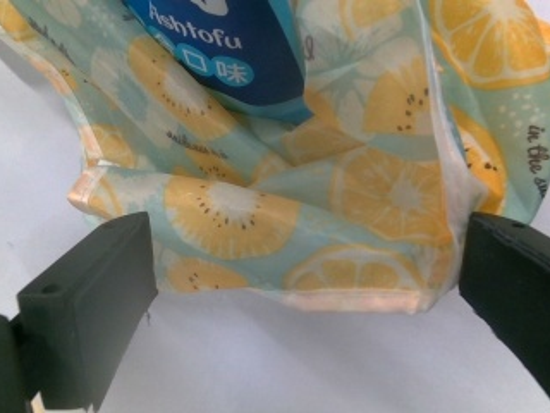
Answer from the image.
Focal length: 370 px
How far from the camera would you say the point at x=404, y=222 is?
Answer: 9.6 centimetres
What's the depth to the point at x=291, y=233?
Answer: 11.3 centimetres
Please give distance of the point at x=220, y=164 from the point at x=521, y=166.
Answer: 9.8 centimetres
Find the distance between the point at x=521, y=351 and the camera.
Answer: 7.5 centimetres
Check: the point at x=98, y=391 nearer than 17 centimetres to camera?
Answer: yes
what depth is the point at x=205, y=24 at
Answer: 11.0 centimetres
